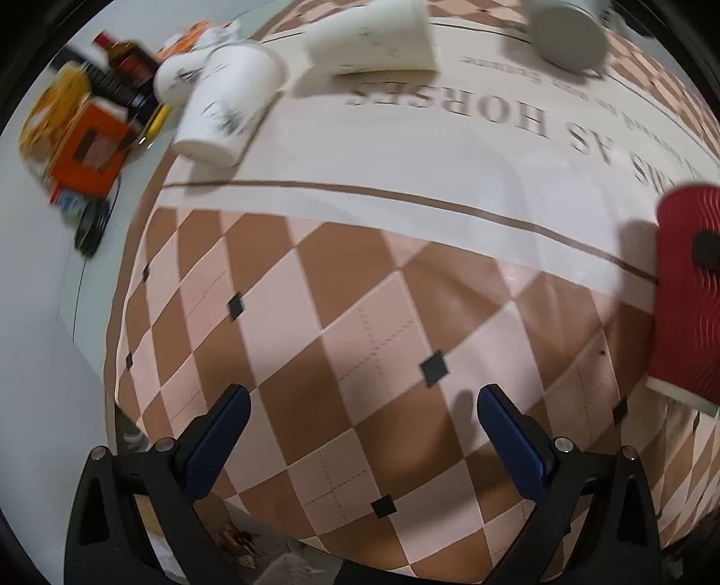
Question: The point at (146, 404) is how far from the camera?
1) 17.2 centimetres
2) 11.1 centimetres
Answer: 1

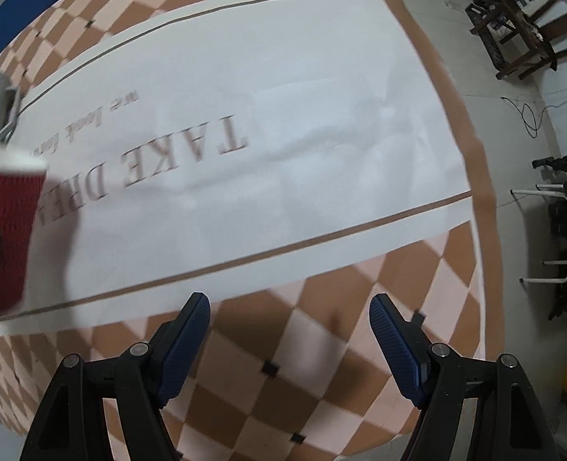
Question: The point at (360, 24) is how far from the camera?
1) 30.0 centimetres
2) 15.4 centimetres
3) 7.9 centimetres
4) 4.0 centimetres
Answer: 2

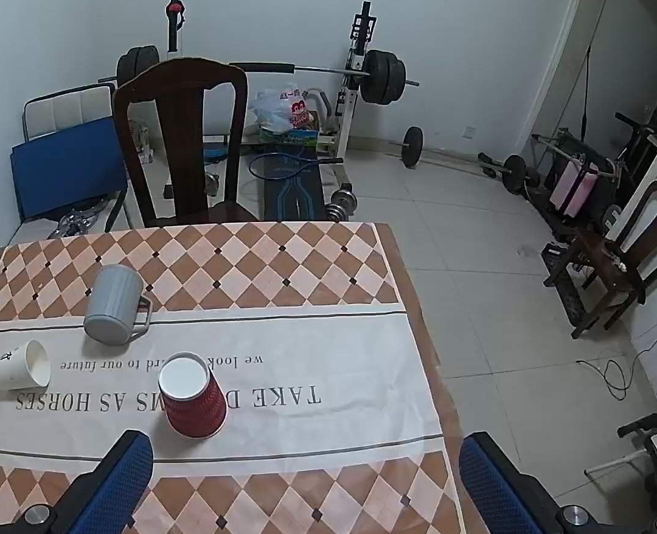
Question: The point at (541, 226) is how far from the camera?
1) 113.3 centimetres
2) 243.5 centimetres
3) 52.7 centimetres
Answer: 2

